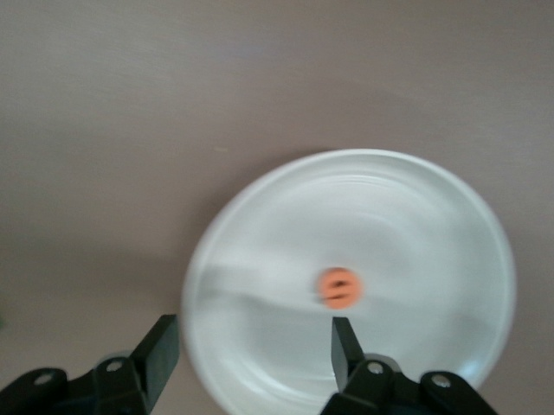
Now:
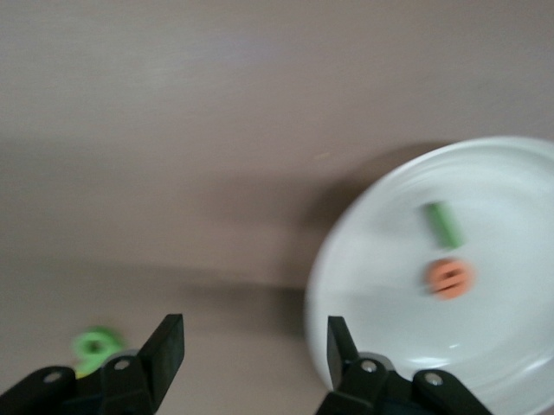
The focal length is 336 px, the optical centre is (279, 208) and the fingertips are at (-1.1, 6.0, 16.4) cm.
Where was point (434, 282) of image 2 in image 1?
[324, 291]
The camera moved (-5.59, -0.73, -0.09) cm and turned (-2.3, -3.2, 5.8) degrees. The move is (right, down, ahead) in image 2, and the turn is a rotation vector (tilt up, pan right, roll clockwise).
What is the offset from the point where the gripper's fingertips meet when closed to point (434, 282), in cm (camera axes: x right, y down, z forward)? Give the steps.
Match in image 1: (324, 291)
Lens distortion: small
With the camera's turn undone = (324, 291) rotated by (2.3, 3.2, -5.8) degrees = (350, 272)
Disparity in x = 350 - 434 = -84 px
Pixels from centre = 350 - 279 = 71 px
Depth = (focal length * move right - pixels from centre * move ahead) / disparity = (336 * (-5.59) - 71 * (-0.09)) / (-84) = (-1878.24 - (-6.39)) / (-84) = -1871.85 / (-84) = 22.3 cm
Right of the camera = (x - centre x) * depth / focal length = (434 - 279) * 22.3 / 336 = 10.3 cm
Down from the camera = (y - centre y) * depth / focal length = (282 - 208) * 22.3 / 336 = 4.9 cm
From the fingertips = (right, down, depth) - fingertips = (10.3, 4.9, 22.3) - (-1.1, 6.0, 16.4) = (11.4, -1.1, 5.9) cm
Would closing now pinch that exact spot? no
